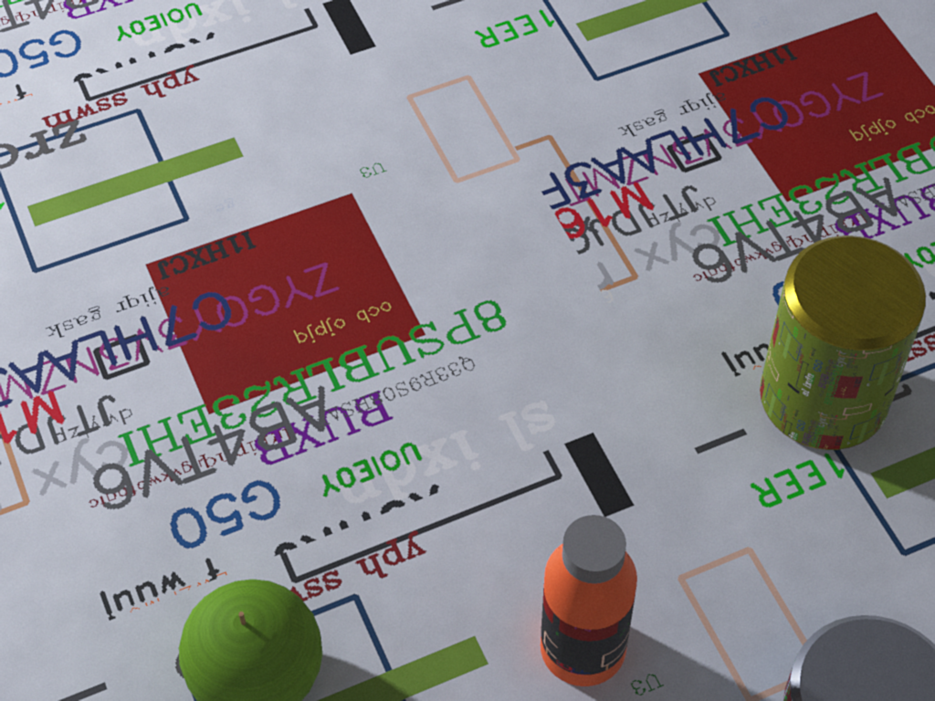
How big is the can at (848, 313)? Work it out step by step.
Real span ~ 12.5 cm
Opposite edges: (809, 445), (871, 239)
Span in the image = sqrt((871 - 809)**2 + (445 - 239)**2) = 215 px
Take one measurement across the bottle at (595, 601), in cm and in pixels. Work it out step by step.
Real span ~ 4.4 cm
Opposite edges: (543, 594), (633, 607)
Span in the image = sqrt((633 - 543)**2 + (607 - 594)**2) = 91 px
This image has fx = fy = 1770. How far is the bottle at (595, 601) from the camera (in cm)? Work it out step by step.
Distance from the camera = focal length * real span / span in the image = 1770 * 4.4 / 91 = 85.6 cm
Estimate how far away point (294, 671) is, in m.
0.87
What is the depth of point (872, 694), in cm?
88.1
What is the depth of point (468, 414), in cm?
101.5
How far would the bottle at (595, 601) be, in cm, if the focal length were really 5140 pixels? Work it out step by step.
Distance from the camera = focal length * real span / span in the image = 5140 * 4.4 / 91 = 248.5 cm
